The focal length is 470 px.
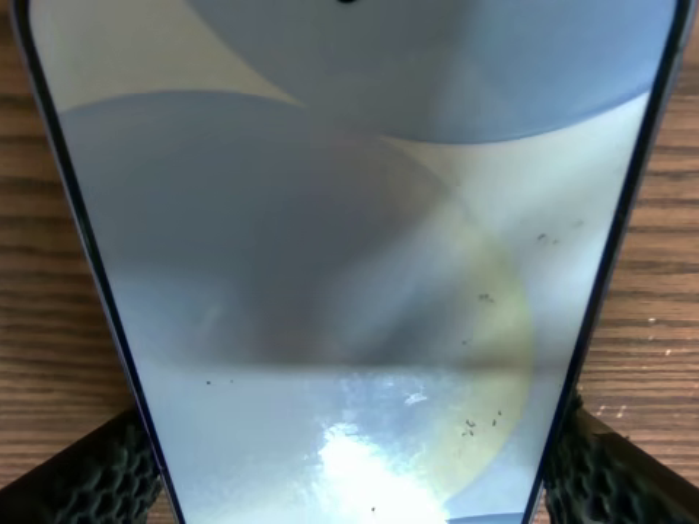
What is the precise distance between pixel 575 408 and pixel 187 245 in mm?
77

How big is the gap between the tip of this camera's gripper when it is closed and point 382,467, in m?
0.012

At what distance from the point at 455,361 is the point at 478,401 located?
0.40 inches

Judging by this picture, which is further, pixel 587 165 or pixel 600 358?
pixel 600 358

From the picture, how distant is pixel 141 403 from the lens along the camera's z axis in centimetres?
8.1

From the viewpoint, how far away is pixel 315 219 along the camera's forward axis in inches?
2.64

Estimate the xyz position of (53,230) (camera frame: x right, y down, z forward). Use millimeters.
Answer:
(-47, -5, 73)

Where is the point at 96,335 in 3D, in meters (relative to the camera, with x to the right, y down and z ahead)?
(-0.046, 0.013, 0.084)

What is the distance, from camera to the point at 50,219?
0.072 meters

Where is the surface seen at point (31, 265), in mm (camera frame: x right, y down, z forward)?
(-53, 1, 76)

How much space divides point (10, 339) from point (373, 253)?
0.068m

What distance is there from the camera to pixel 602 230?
0.229ft

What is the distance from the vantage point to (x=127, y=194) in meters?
0.064

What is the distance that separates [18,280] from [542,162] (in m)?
0.085

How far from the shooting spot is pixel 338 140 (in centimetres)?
6.2

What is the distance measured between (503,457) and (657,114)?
0.210 ft

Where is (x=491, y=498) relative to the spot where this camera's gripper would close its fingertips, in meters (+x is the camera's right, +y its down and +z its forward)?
(0.033, 0.014, 0.001)

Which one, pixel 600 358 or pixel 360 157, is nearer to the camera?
pixel 360 157

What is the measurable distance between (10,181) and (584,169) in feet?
0.272

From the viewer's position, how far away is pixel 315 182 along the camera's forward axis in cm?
6.5

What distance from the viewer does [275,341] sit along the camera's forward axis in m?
0.076

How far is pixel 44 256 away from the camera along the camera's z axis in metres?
0.075

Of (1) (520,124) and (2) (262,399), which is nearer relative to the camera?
(1) (520,124)

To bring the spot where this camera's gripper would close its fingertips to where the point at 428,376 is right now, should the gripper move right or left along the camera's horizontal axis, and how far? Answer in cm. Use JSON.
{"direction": "right", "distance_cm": 1.7}
